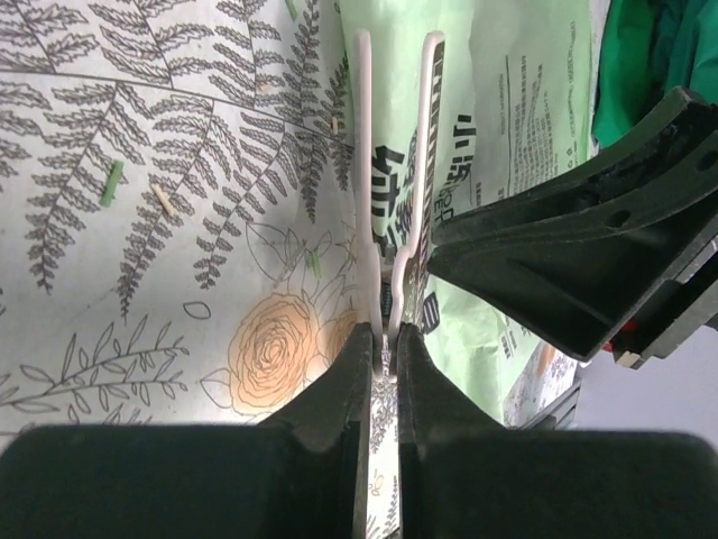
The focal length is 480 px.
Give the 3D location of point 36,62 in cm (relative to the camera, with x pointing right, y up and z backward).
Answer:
(-6.0, 3.8, -9.3)

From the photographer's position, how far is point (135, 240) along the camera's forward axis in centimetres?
11.5

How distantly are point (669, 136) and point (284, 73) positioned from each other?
14.9 centimetres

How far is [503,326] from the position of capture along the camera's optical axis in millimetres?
277

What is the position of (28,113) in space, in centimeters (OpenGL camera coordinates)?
(-6.1, 2.9, -9.4)

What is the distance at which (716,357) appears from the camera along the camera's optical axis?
2.134 ft

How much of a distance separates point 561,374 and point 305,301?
522mm

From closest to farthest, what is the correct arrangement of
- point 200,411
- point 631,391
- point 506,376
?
point 200,411 → point 506,376 → point 631,391

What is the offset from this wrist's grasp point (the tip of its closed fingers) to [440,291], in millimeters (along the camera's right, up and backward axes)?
(31, 10, -86)

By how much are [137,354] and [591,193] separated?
0.181m

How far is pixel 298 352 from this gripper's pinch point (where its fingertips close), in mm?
37

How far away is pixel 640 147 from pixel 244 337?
0.550 feet

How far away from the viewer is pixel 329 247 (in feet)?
0.567

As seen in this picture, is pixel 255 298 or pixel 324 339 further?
pixel 324 339

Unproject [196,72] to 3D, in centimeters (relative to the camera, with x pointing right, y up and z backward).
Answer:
(-3.9, 4.8, -12.0)

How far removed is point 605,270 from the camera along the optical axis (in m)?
0.185

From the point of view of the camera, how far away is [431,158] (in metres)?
0.141

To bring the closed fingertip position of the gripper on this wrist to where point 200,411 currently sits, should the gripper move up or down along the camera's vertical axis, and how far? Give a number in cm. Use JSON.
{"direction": "down", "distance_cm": 2.0}

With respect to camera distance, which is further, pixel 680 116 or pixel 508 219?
pixel 508 219

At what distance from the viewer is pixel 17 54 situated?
3.58 inches

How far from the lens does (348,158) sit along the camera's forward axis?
172 millimetres

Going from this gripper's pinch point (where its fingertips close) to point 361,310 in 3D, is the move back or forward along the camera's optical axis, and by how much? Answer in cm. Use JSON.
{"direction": "forward", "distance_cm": 4.3}

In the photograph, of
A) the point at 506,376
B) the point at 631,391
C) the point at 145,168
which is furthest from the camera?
the point at 631,391

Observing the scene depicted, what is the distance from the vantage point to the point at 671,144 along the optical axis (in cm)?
18.1

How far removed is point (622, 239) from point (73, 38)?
0.580 ft

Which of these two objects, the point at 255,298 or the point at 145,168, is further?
the point at 255,298
